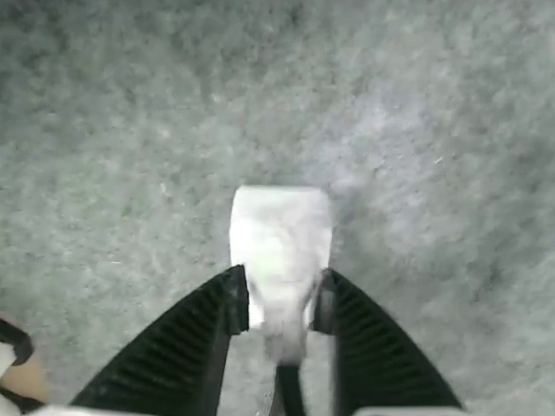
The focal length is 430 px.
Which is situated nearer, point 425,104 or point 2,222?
point 425,104

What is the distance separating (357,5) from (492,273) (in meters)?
0.100

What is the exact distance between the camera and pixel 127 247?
166 millimetres

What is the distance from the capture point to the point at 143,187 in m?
0.151

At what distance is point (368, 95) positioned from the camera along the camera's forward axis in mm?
125

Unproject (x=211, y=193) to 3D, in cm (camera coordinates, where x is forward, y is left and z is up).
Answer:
(14.9, 2.3, 0.5)

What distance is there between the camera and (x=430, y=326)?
6.50 inches

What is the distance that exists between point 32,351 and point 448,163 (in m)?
0.199

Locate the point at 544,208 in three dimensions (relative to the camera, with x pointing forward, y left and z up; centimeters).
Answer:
(13.5, -8.5, 0.0)

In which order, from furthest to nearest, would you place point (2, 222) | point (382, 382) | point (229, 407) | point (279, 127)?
point (229, 407) > point (2, 222) > point (279, 127) > point (382, 382)

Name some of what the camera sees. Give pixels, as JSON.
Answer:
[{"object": "white block", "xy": [280, 228]}]

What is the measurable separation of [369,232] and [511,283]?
5.4cm

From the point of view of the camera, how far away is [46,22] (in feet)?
0.420

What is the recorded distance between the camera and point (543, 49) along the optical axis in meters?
0.113

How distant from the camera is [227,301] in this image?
0.112m

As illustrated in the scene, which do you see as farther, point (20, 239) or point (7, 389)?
point (7, 389)

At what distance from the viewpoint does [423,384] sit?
3.24 inches

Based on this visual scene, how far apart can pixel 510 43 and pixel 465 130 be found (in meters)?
0.025
